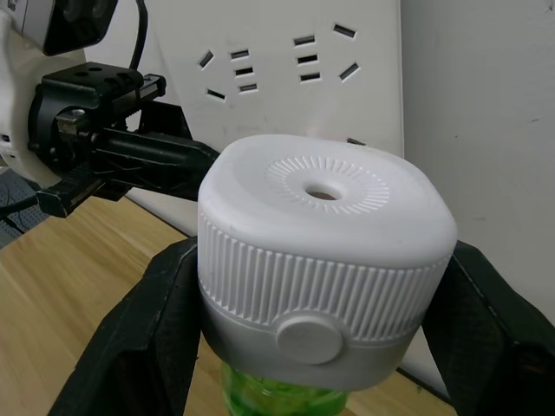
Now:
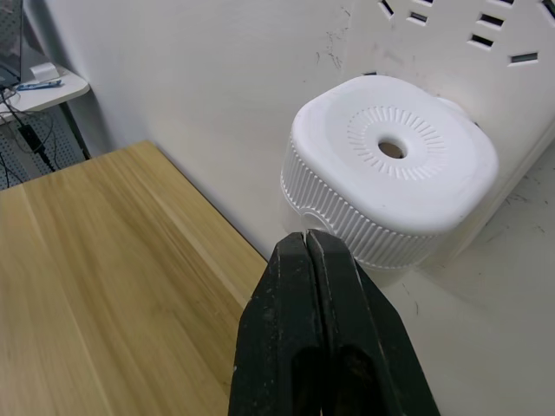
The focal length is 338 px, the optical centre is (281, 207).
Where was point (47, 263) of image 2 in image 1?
[35, 318]
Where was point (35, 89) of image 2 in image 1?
out of view
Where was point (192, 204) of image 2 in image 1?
[154, 230]
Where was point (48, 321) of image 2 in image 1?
[49, 367]
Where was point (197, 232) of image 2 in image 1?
hidden
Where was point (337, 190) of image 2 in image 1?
moved
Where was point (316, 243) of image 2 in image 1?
on the gripper
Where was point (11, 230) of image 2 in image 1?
out of view
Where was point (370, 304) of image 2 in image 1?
on the gripper
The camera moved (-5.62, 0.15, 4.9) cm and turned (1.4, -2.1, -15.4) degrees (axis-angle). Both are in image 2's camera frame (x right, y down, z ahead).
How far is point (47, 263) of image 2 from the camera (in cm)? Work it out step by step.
Match in image 1: (35, 318)
Lens distortion: too large to triangulate
Depth by eye ~ 40.1 cm
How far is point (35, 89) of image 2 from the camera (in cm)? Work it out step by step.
Match in image 1: out of view, so can't triangulate
Depth by eye ~ 85.3 cm
